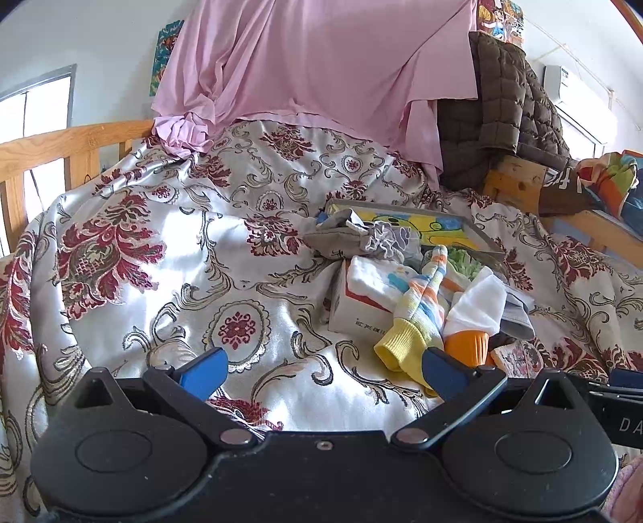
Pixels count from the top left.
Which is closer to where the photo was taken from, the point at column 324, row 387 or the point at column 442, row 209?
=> The point at column 324, row 387
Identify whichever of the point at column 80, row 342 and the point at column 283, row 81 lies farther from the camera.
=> The point at column 283, row 81
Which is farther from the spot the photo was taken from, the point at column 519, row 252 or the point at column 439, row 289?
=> The point at column 519, row 252
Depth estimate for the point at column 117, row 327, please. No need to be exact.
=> 22 cm
